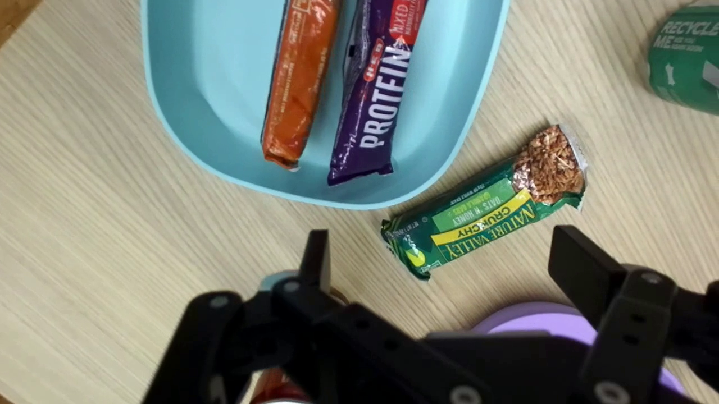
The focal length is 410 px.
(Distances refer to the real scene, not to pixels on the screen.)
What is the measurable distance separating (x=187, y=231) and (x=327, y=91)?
150mm

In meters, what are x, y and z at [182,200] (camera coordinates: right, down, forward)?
(-0.130, 0.002, 0.295)

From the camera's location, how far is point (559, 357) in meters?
0.086

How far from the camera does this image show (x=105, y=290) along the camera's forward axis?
332 millimetres

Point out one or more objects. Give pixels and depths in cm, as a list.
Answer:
- blue tray [225, 73]: 25.5 cm
- green granola bar [485, 212]: 25.9 cm

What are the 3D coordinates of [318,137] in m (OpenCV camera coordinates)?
(-0.029, -0.039, 0.267)

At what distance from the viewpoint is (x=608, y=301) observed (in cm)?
12.0

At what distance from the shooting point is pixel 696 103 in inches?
8.06

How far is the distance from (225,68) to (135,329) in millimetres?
240

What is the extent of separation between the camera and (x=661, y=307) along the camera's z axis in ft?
0.314

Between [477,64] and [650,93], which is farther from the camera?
[650,93]

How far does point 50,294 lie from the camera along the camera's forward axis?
1.108ft

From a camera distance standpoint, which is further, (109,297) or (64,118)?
(109,297)

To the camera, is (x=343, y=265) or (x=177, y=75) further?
(x=343, y=265)

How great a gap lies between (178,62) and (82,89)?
3.01 inches

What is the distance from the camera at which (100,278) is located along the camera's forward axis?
1.075 ft

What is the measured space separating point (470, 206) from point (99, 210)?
266mm

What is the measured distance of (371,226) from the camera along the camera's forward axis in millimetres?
294
